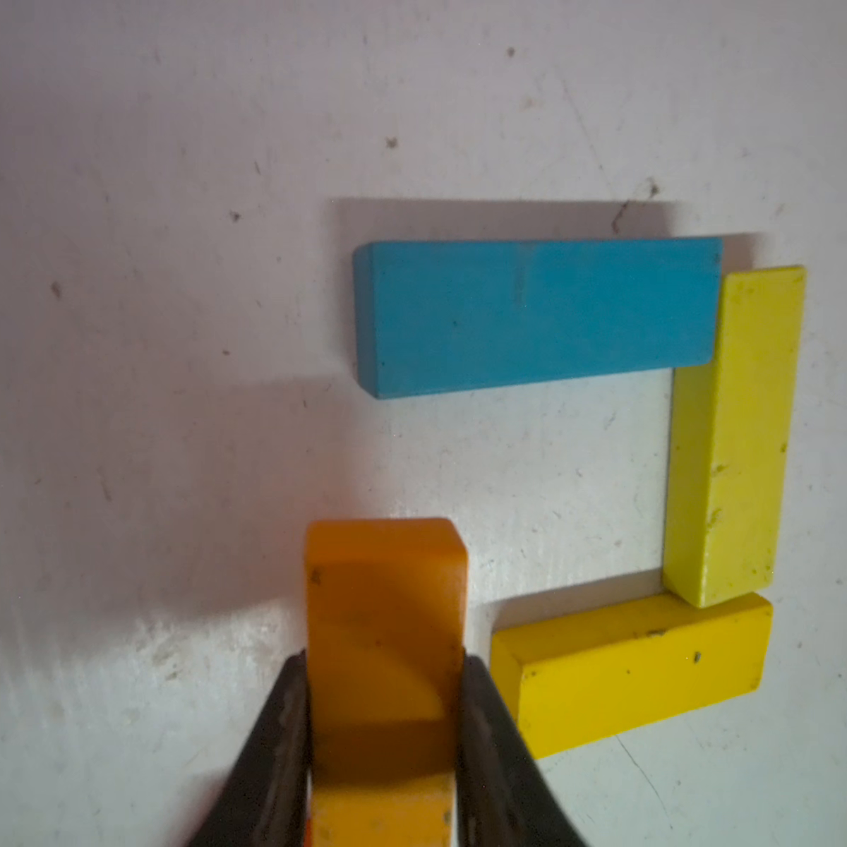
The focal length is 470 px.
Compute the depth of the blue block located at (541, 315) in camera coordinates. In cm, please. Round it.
10
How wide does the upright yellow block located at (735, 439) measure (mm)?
32
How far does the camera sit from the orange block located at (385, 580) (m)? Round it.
0.08
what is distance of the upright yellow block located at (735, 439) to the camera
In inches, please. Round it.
5
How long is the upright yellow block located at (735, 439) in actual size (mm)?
86
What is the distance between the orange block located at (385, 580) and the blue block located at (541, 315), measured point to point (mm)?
60
